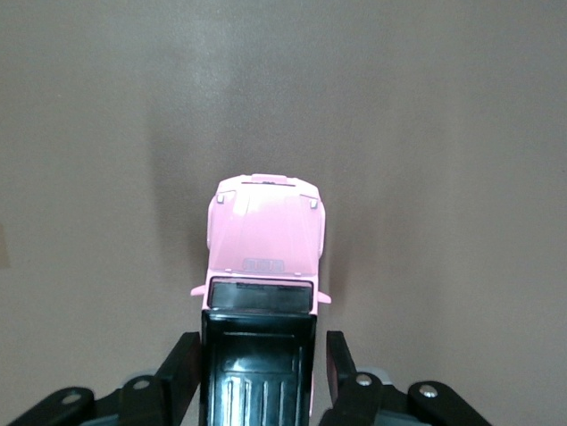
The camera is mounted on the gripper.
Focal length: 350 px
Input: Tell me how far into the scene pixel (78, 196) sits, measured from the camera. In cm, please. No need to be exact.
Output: approx. 17 cm
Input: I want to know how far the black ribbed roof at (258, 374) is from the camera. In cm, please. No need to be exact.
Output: approx. 13 cm
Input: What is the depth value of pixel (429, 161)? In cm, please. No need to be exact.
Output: approx. 17 cm
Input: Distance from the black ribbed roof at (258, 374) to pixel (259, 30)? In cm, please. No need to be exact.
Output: approx. 15 cm
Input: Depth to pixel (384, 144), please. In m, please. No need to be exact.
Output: approx. 0.17 m
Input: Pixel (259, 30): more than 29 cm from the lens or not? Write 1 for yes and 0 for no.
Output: 0
